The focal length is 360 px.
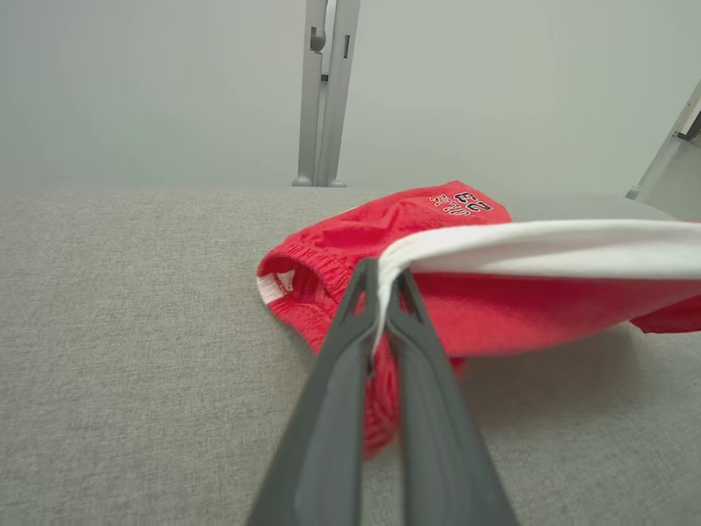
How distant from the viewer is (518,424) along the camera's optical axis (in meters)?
0.198

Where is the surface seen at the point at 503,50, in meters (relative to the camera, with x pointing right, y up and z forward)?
(0.289, 0.404, 0.638)

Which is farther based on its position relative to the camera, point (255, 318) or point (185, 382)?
point (255, 318)

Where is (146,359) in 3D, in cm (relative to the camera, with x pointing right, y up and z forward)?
(-11.0, -5.2, 19.9)

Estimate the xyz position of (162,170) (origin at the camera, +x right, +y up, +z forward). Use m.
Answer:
(-0.332, 0.165, 0.640)

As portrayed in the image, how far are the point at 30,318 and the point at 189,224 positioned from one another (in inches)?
4.95

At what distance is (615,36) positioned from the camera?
2.206 ft

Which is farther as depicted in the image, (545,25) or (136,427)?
(545,25)

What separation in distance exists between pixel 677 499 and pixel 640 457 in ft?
0.080

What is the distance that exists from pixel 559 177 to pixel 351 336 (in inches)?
38.67

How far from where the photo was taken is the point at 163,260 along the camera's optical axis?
0.865 ft

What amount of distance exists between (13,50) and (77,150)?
0.501ft

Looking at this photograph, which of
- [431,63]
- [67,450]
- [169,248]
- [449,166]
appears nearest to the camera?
[67,450]

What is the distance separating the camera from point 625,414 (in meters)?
0.212

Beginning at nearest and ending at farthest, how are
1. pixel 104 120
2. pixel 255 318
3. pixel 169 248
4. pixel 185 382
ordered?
pixel 185 382
pixel 255 318
pixel 169 248
pixel 104 120

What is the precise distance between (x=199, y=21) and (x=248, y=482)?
1.999ft

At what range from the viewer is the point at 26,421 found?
0.548ft

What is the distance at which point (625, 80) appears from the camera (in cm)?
74.3

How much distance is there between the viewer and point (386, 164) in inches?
28.81

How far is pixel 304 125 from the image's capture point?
653 mm

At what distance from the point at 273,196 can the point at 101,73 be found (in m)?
0.392

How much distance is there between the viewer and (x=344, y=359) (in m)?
0.071
